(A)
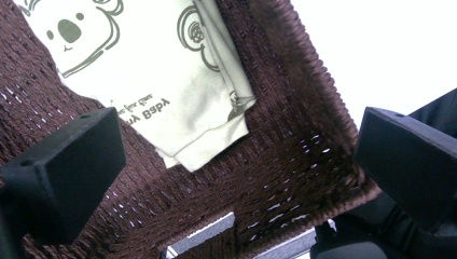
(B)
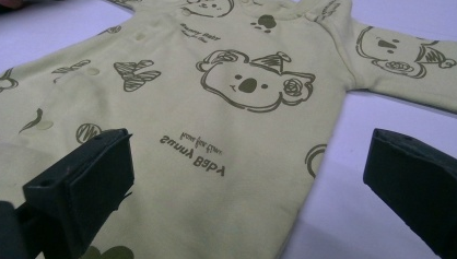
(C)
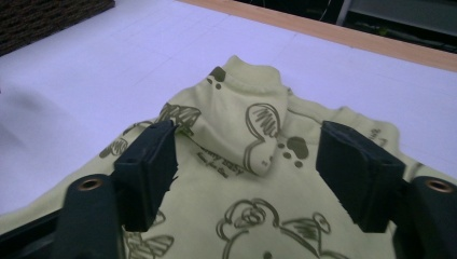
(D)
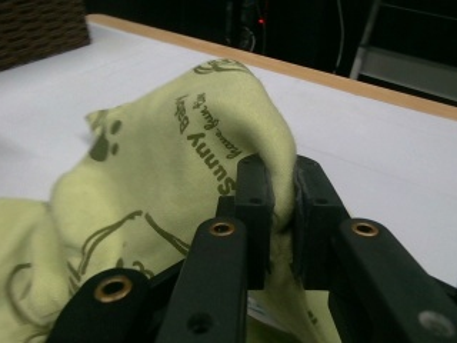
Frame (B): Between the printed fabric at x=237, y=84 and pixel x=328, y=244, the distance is 0.119 m.
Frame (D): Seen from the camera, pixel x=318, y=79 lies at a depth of 0.464 m.
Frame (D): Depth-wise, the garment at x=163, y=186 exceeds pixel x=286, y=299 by 0.043 m.
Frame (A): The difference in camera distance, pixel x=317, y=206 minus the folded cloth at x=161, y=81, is -0.046 m.
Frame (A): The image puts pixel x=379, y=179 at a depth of 0.078 m.
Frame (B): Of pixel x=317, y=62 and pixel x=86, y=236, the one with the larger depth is pixel x=317, y=62.
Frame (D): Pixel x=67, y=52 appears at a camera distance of 0.463 m.
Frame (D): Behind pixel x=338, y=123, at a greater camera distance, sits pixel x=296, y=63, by 1.393 m.
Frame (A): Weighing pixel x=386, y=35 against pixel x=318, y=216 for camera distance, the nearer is pixel x=318, y=216.
